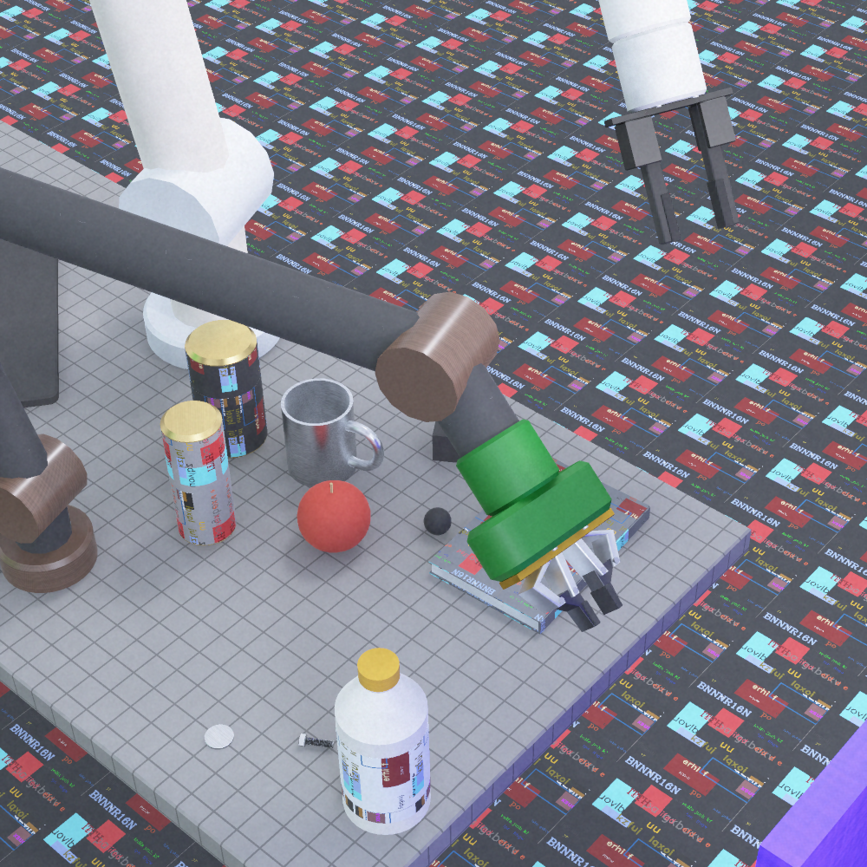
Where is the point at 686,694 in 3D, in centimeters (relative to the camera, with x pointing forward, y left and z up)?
(213.7, -32.8, -33.9)

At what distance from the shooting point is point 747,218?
292.8 cm

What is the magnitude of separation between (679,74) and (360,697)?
1.898ft

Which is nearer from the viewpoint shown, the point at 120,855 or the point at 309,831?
the point at 309,831

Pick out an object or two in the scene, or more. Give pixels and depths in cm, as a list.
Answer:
- mug (326, 440): 150.0 cm

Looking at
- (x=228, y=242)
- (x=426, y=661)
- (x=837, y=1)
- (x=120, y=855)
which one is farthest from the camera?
(x=837, y=1)

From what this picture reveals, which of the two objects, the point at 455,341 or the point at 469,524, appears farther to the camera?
the point at 469,524

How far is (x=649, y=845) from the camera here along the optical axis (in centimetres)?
196.9

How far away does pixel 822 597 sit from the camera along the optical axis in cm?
225.8

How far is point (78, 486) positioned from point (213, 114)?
1.239 ft

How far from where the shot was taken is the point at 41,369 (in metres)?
1.655

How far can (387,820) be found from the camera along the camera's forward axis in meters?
1.242

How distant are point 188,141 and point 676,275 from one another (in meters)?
1.434

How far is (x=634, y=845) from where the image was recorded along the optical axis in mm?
1969

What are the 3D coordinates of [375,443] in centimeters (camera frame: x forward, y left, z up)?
(149.7, 5.2, -0.9)

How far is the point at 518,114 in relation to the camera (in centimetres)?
320.2

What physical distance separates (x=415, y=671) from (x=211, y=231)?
0.467m

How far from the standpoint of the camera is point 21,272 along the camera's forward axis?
177.8 centimetres
